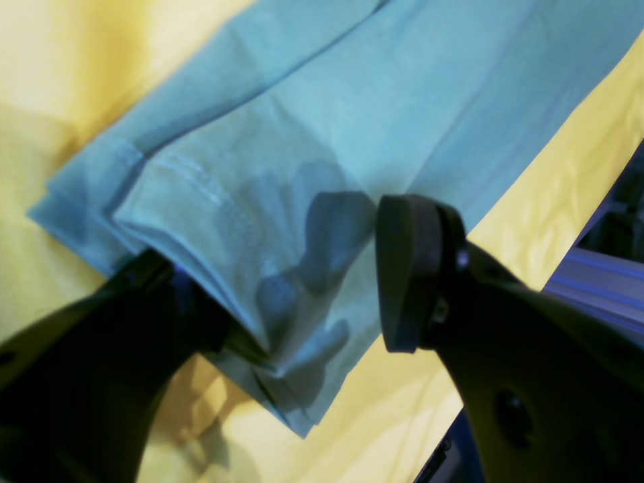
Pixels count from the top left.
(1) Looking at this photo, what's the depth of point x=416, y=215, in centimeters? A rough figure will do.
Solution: Estimated at 9 cm.
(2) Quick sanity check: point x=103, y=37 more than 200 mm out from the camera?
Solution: No.
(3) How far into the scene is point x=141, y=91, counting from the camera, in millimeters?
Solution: It's about 104 mm away.
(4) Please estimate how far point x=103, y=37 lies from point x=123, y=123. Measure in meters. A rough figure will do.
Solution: About 0.02 m.
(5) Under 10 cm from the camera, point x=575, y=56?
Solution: No.
